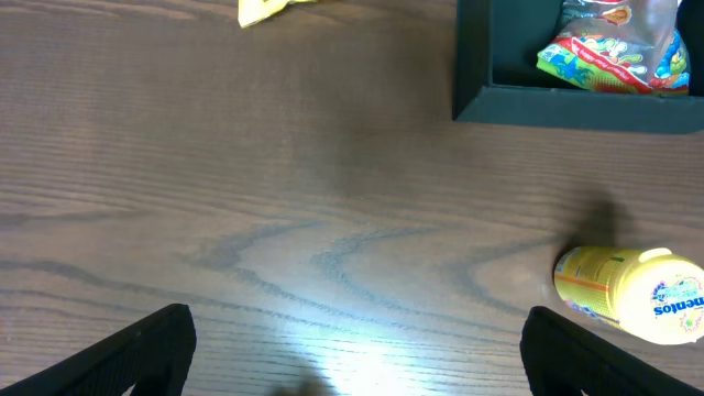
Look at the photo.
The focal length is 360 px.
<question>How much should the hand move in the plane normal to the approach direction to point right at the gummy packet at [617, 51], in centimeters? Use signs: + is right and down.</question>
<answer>(20.0, -5.5)</answer>
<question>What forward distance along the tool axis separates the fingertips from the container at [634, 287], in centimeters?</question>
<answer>9.8</answer>
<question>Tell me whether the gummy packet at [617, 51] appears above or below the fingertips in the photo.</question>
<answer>above</answer>
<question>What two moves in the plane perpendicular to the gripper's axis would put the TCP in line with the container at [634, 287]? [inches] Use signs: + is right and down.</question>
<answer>(6.7, 2.8)</answer>
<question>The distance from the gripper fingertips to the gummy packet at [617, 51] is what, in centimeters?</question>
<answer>30.3</answer>
